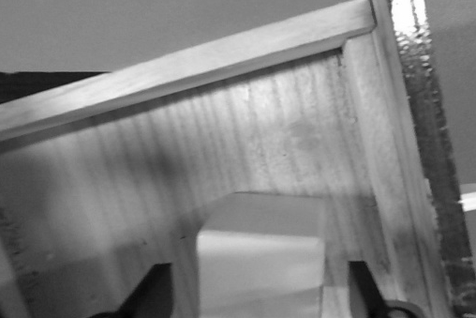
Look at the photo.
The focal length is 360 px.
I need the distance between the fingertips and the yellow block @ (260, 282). 2.7cm
